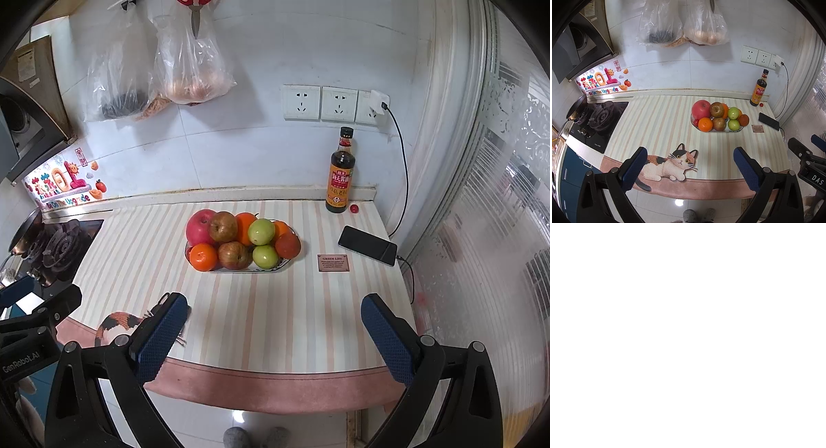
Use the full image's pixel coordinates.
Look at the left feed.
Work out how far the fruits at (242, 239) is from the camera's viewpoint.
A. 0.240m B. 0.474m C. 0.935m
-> B
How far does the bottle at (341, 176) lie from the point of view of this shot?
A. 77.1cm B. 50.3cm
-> B
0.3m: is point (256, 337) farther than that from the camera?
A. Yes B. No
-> A
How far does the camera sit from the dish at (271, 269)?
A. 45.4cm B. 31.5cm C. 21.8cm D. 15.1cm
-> A
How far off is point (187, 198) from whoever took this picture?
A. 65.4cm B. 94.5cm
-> A
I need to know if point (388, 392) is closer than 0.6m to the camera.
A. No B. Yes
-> B
